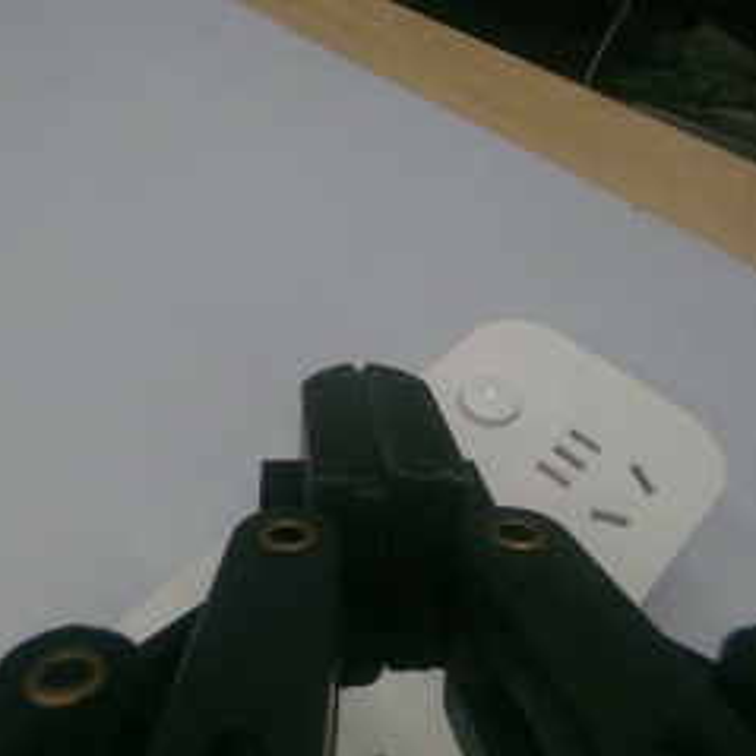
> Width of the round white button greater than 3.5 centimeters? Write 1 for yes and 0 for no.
0
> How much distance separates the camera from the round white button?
The depth is 16 centimeters.
